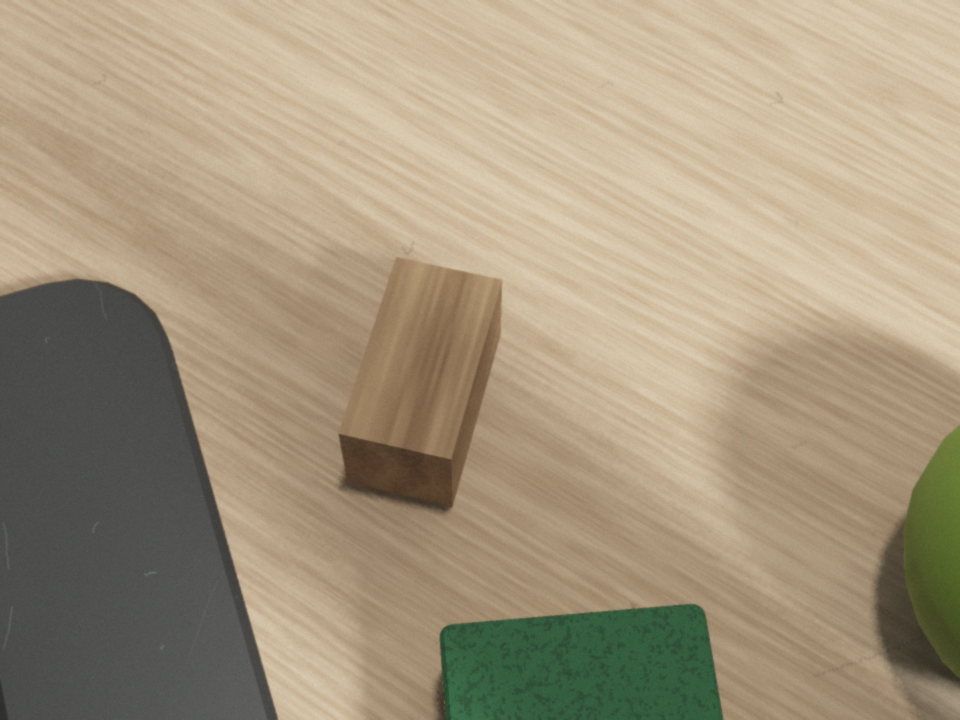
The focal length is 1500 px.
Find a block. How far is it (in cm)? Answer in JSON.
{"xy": [422, 381], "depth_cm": 34.2}
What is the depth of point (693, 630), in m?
0.313
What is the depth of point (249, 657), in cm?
32.8
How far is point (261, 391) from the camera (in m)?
0.371
